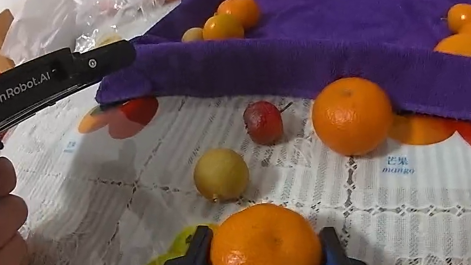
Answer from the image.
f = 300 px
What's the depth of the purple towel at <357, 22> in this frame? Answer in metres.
0.230 metres
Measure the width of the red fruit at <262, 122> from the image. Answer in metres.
0.020 metres
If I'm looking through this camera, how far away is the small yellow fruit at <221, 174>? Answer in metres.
0.140 metres
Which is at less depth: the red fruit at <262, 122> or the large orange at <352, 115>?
the large orange
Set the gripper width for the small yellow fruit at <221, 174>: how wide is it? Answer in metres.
0.028 metres
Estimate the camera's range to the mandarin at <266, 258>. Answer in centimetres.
9.4 centimetres
